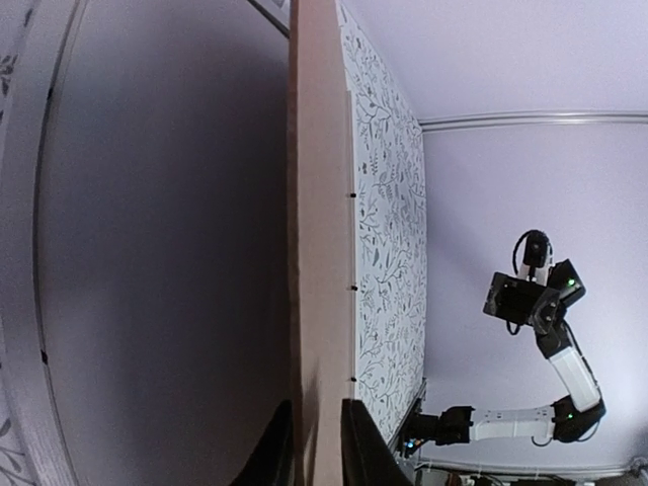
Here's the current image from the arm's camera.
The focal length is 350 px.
Work out whether pixel <470, 428> or pixel <141, 309> is the more distant one. Answer in a sentence. -> For pixel <470, 428> versus pixel <141, 309>, the deeper object is pixel <470, 428>.
What's the camera depth reading for pixel <204, 282>? Answer in a sentence. -> Pixel <204, 282> sits 7.5 in from the camera.
Does the camera see pixel <392, 119> at a greater distance than pixel <78, 37>? Write 1 for yes and 0 for no. -> 1
What is the distance between the camera and pixel <562, 324>? Answer in a sentence. -> The depth of pixel <562, 324> is 19.2 in.
i need the depth for pixel <48, 73>
Answer in a sentence. -> The distance from the camera to pixel <48, 73> is 4.0 in.
How far apart are pixel <392, 119> and pixel <48, 73> in real space, point to point? Tell me briefly. -> Straight-line distance, pixel <392, 119> to pixel <48, 73>: 22.4 in.
